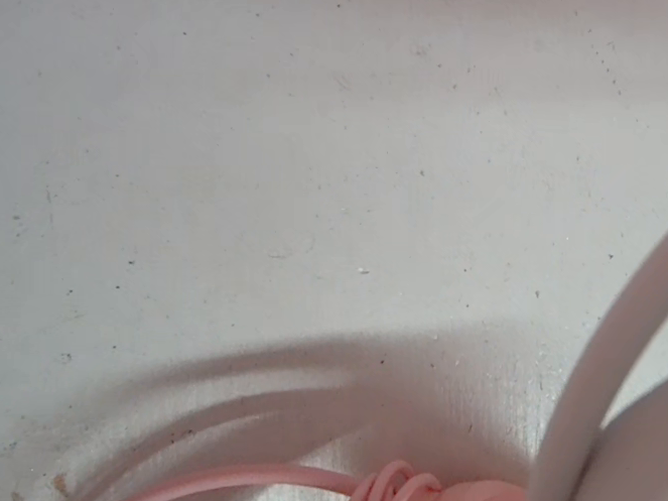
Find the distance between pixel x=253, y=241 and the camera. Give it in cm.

about 25.5 centimetres

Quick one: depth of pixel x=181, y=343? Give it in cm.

about 26.1 centimetres

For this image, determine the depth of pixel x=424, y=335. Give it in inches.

about 10.6 inches

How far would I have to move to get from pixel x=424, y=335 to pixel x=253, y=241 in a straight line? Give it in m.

about 0.072 metres

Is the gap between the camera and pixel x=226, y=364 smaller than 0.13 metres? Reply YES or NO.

NO

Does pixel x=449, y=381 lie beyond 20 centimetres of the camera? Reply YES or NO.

YES

